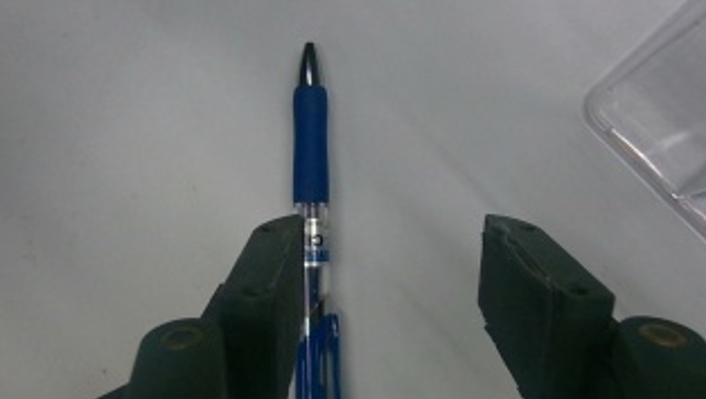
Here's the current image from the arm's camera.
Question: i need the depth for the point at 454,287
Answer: The camera is 159 millimeters from the point at 454,287.

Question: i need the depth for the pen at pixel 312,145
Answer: The camera is 160 millimeters from the pen at pixel 312,145.

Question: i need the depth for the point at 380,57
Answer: The camera is 171 millimeters from the point at 380,57.

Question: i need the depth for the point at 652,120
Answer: The camera is 158 millimeters from the point at 652,120.

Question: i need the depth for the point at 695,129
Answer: The camera is 157 millimeters from the point at 695,129.

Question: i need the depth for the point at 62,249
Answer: The camera is 175 millimeters from the point at 62,249.

